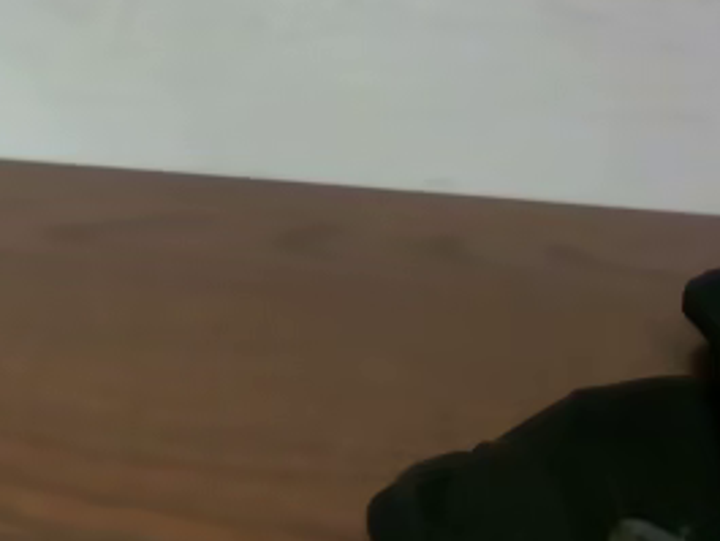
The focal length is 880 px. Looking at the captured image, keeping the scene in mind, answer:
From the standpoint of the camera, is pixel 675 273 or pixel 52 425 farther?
pixel 675 273

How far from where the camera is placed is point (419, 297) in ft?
1.646

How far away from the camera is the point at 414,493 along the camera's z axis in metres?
0.345

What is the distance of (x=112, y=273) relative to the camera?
0.479 metres

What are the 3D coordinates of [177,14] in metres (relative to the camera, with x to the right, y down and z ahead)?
(-0.114, -0.161, 0.546)

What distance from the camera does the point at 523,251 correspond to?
1.848ft

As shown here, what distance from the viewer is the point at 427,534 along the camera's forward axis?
0.331 metres

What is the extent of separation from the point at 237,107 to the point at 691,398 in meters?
0.313

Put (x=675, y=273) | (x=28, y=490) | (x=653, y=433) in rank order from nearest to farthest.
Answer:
(x=28, y=490) < (x=653, y=433) < (x=675, y=273)

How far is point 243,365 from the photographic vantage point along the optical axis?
0.422 m

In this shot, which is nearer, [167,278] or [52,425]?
[52,425]

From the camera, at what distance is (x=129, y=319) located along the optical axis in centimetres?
44.3

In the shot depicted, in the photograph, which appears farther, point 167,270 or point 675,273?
point 675,273

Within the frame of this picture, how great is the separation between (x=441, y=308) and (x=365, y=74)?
16.9 centimetres

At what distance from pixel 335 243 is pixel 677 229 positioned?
22.2 centimetres

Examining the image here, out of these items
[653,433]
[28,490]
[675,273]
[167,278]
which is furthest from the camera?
[675,273]

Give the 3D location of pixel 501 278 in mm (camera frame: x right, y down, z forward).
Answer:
(76, 5, 532)

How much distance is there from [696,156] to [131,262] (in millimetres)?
360

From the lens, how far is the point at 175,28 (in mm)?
550

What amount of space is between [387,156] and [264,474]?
0.292 metres

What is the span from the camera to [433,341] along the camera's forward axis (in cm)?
46.5

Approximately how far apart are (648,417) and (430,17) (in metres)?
0.272

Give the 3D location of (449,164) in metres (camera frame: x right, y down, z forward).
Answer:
(0.055, -0.069, 0.606)
